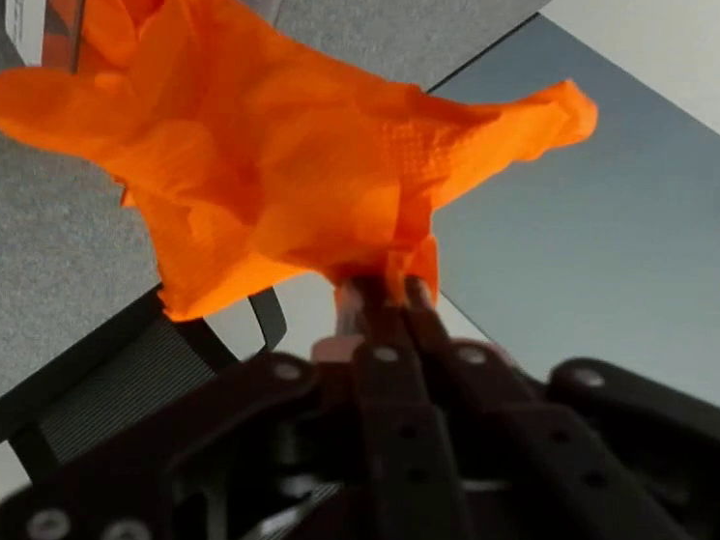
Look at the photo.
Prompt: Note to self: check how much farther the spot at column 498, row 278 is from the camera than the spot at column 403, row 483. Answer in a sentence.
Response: Compared with the spot at column 403, row 483, the spot at column 498, row 278 is farther from the lens by 196 centimetres.

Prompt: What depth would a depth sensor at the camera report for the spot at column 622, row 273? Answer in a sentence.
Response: The estimated depth of the spot at column 622, row 273 from the camera is 199 centimetres.

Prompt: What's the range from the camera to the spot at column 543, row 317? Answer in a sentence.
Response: The depth of the spot at column 543, row 317 is 200 centimetres.

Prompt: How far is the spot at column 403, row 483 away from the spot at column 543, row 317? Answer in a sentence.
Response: The real-world distance between the spot at column 403, row 483 and the spot at column 543, row 317 is approximately 197 centimetres.

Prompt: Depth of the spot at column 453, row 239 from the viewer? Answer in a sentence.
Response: The spot at column 453, row 239 is at a depth of 210 centimetres.

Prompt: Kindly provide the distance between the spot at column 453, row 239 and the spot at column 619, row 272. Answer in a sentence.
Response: The distance of the spot at column 453, row 239 from the spot at column 619, row 272 is about 44 centimetres.

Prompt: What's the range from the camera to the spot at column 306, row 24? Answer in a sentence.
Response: The camera sees the spot at column 306, row 24 at a depth of 46 centimetres.

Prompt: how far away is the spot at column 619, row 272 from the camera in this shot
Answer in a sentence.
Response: Measured from the camera, the spot at column 619, row 272 is 199 centimetres away.

